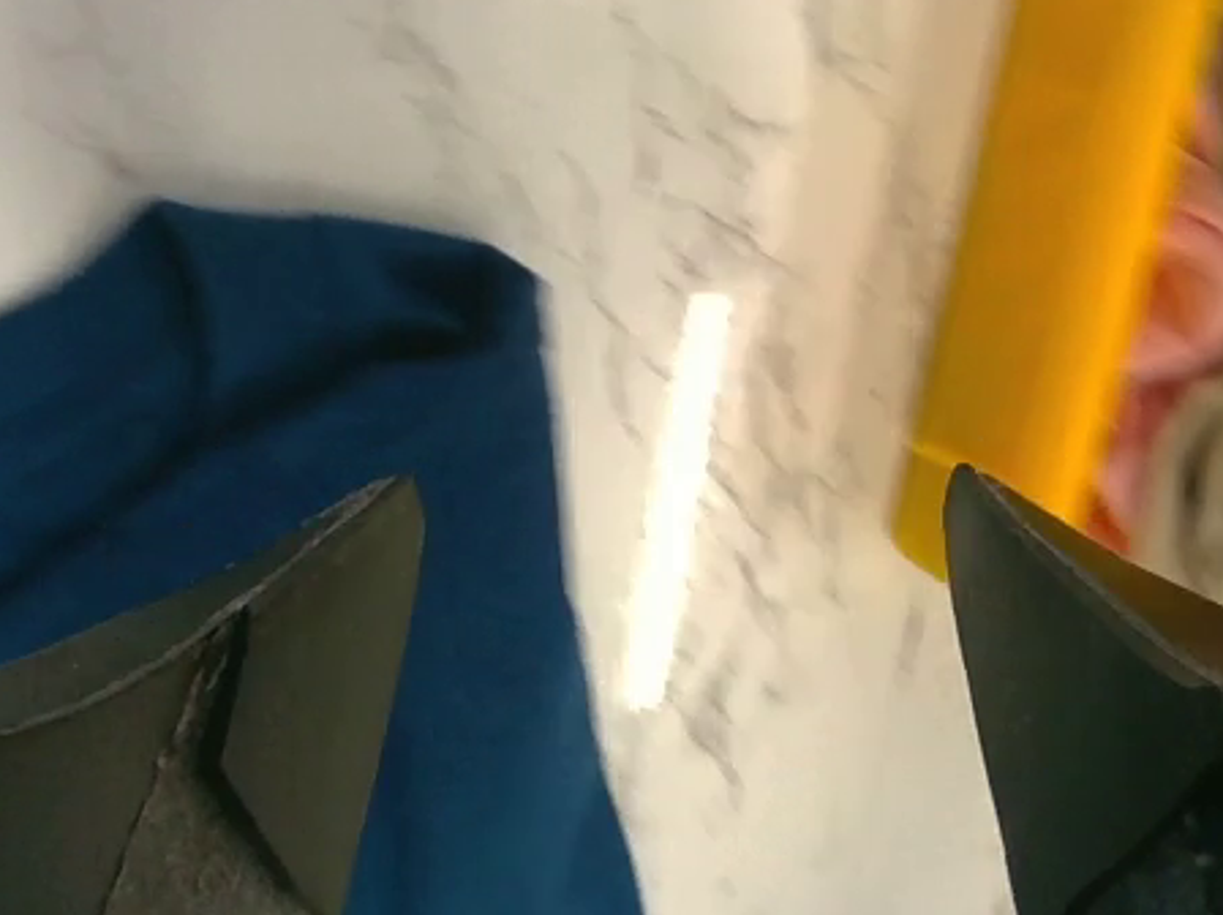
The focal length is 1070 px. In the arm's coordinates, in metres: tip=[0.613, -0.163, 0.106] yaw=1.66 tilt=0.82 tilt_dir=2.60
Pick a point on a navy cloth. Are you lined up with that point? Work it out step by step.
Navy cloth: pixel (23, 483)
Where the gripper would land if lowered straight down: (472, 371)
Gap right in the picture ≈ -0.079 m
Gap up in the picture ≈ -0.009 m
Picture right, in the arm's axes = (cos(yaw), sin(yaw)) = (cos(1.66), sin(1.66)) = (-0.089, 0.996)
Picture up, in the arm's axes = (-sin(yaw), cos(yaw)) = (-0.996, -0.089)
Move = gap right × picture right + gap up × picture up = -0.079 × (-0.089, 0.996) + (-0.009) × (-0.996, -0.089) = (0.016, -0.078) m
Target = tip + move = (0.613, -0.163) + (0.016, -0.078) = (0.629, -0.241) m
Distance to move = √(0.016² + (-0.078)²) = 0.080 m
Lined up (within 0.02 m)? 0.080 ≥ 0.02, so no
